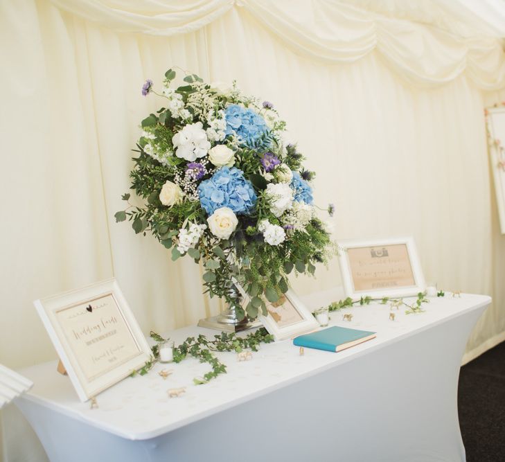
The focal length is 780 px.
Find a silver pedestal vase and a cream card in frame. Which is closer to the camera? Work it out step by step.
Silver pedestal vase: pixel (230, 315), depth ≈ 270.5 cm
Cream card in frame: pixel (95, 336), depth ≈ 214.7 cm
Comparison: 214.7 < 270.5
Answer: cream card in frame
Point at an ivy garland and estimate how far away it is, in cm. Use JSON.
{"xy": [206, 348], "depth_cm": 243.8}
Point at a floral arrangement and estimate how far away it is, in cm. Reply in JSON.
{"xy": [225, 190], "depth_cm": 235.3}
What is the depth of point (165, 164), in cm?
249.8
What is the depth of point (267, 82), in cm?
319.2
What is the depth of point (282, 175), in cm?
243.6
